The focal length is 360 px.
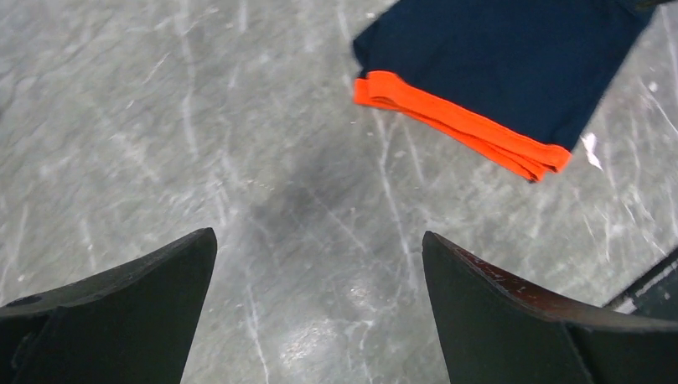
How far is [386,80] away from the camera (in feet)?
0.93

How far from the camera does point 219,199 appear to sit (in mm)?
276

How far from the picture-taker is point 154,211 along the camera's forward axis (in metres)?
0.27

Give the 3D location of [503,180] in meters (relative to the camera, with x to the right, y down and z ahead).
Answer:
(0.139, -0.009, 0.309)

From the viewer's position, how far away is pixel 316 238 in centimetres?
28.7

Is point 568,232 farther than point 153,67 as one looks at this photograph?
Yes

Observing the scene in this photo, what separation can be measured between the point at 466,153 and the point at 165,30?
0.839 feet

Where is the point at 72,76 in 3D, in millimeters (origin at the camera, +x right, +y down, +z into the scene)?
(-197, -85, 261)

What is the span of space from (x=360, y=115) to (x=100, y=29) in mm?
205

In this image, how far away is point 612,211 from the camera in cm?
32.3

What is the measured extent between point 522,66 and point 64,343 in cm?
33.5

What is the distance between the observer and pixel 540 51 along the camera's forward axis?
0.30m

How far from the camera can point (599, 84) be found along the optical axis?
31.6 centimetres

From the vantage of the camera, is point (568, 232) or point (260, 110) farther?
point (568, 232)

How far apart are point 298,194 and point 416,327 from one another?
0.15m

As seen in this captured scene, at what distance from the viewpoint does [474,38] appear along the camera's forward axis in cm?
29.5

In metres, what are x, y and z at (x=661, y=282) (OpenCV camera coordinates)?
(0.293, 0.083, 0.329)

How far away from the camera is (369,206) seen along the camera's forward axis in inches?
11.52

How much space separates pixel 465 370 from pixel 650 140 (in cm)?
34.8

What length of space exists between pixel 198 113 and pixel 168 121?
0.076 ft

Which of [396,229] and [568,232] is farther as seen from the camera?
[568,232]
